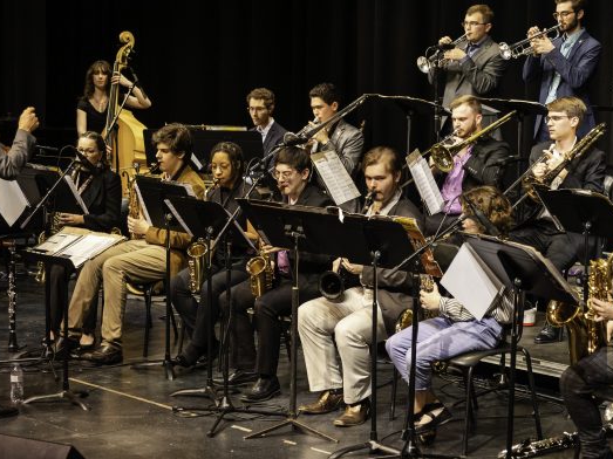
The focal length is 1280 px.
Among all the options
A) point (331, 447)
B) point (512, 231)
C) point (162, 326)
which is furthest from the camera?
point (162, 326)

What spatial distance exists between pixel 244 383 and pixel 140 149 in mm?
3174

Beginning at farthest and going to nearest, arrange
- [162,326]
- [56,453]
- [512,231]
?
[162,326] > [512,231] > [56,453]

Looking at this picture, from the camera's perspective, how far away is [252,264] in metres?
6.50

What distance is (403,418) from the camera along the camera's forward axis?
6.13 m

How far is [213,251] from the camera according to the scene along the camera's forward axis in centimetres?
624

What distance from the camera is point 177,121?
42.2 feet

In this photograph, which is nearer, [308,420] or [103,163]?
[308,420]

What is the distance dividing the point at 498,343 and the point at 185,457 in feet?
4.73

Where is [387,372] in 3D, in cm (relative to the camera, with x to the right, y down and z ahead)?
(44, 79, 700)

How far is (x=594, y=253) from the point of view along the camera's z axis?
6.86 meters

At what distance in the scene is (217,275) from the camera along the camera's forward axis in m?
6.91

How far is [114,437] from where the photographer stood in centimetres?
580

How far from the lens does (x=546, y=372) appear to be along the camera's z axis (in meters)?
6.45

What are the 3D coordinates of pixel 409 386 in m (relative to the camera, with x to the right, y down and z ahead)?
(0.44, 0.67, 5.45)

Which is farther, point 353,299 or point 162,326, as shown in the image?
point 162,326

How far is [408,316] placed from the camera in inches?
232

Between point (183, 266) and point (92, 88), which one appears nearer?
point (183, 266)

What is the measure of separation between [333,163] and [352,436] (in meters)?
1.25

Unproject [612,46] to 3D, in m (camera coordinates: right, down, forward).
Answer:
(2.20, -1.32, 9.20)

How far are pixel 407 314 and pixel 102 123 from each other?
4287 mm

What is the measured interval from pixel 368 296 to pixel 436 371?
0.64m

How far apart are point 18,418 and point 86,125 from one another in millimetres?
3861
